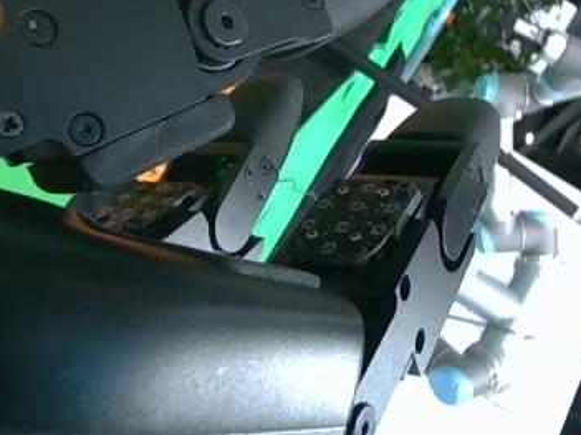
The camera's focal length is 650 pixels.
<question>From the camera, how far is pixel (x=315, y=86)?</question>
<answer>roughly 844 mm</answer>
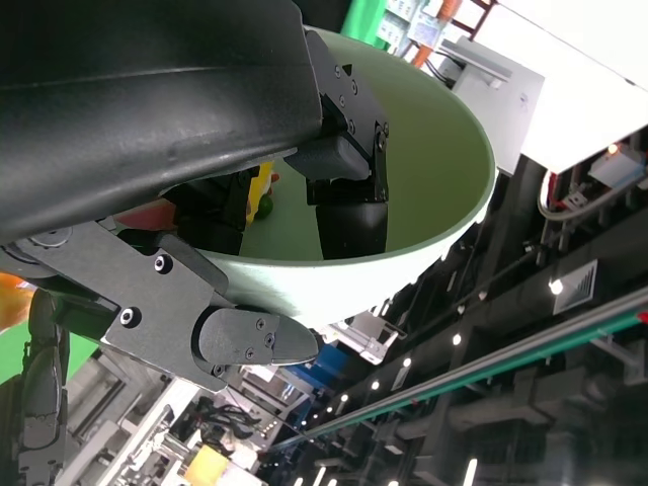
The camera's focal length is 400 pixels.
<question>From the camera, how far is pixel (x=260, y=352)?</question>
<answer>roughly 114 mm</answer>
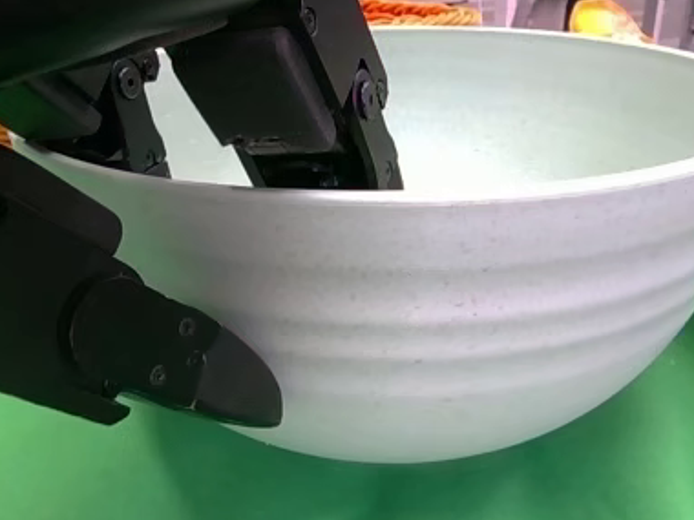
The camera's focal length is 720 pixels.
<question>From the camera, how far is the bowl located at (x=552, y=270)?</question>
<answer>roughly 121 mm</answer>
